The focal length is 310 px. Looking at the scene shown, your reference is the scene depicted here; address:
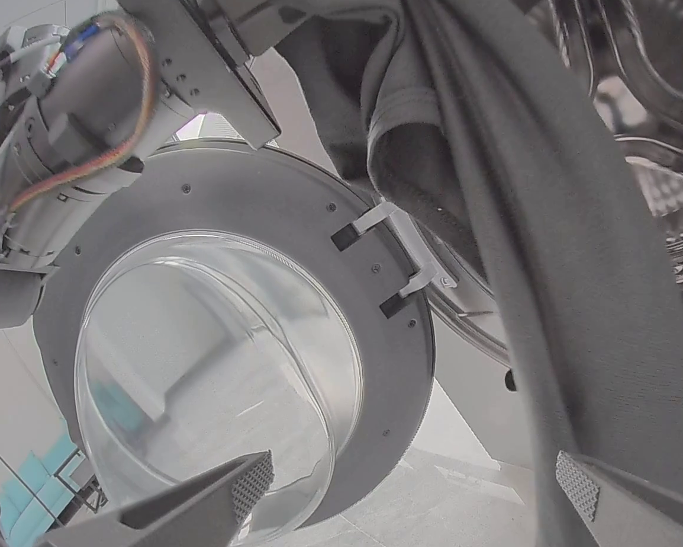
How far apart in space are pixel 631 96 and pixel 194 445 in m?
0.677

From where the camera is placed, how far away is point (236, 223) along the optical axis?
0.268 m

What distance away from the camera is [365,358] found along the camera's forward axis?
29.1cm

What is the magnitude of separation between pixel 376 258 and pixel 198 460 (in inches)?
11.70

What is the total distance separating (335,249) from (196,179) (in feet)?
0.448

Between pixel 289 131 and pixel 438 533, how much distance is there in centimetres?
65.4

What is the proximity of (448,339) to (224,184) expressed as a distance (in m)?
0.286

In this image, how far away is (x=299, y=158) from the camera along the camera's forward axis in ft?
0.924

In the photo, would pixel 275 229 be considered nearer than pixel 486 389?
Yes

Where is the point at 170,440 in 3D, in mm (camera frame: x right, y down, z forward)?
(-201, 180, 303)

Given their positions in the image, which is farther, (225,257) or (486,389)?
(486,389)

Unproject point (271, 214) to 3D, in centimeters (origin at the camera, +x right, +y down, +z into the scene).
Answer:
(-6.1, -5.1, 26.8)

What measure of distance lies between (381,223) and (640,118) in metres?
0.379

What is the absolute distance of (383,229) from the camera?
0.938 feet

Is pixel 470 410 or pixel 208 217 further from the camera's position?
pixel 470 410

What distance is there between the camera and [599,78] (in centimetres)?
27.1

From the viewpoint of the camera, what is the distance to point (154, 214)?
0.858ft

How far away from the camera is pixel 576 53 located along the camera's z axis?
278mm

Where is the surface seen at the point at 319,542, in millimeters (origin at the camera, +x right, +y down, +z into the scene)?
(-79, 592, 543)

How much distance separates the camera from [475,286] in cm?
27.9

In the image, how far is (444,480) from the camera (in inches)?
19.75
